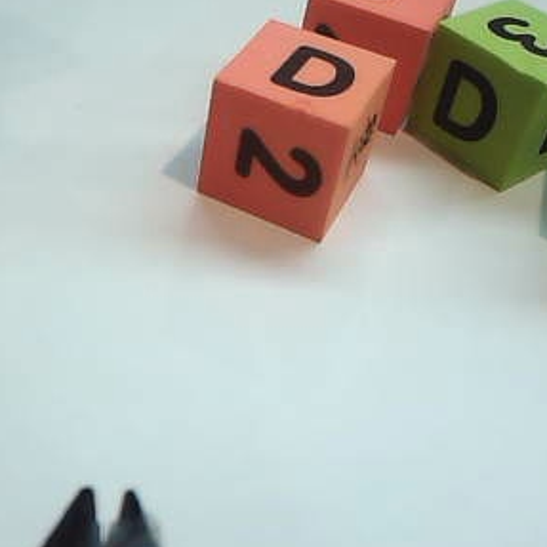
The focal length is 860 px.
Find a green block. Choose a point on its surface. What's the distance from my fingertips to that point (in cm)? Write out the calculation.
Where the fingertips would meet: pixel (105, 524), depth ≈ 9.5 cm
Green block: pixel (513, 79), depth ≈ 31.9 cm
Ahead = object depth - fingertip depth = 31.9 - 9.5 = 22.4 cm
Right of the fingertips ≈ 12.9 cm
Down from the fingertips ≈ -7.4 cm
Total distance = √(ahead² + right² + down²) = √(22.4² + 12.9² + (-7.4)²) = 26.9 cm
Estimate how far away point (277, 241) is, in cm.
30.5
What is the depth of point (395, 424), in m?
0.250
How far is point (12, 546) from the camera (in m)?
0.210
